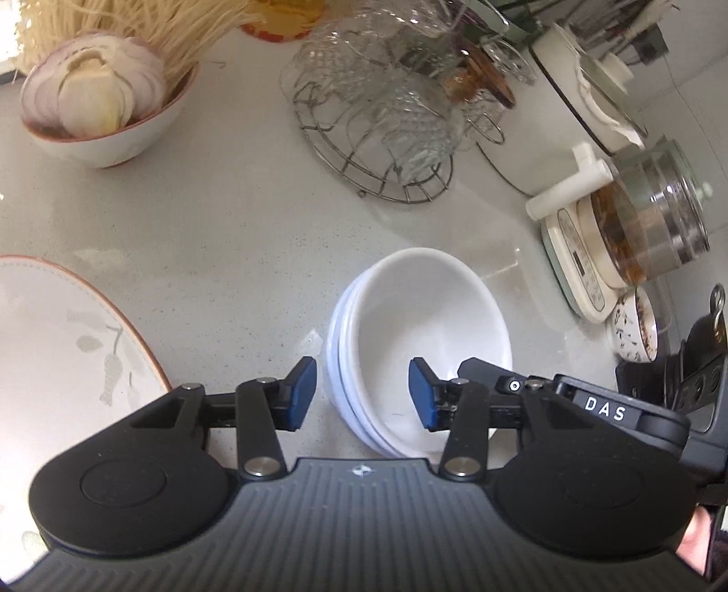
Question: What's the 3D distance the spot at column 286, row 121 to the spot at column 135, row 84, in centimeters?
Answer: Around 15.6cm

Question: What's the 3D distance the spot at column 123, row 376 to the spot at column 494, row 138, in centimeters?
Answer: Around 41.2cm

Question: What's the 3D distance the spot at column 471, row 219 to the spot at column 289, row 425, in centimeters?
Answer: Around 28.1cm

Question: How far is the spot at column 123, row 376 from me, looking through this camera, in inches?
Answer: Around 5.2in

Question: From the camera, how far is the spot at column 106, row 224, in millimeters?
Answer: Around 165mm

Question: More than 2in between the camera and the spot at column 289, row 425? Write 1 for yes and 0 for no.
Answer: 1

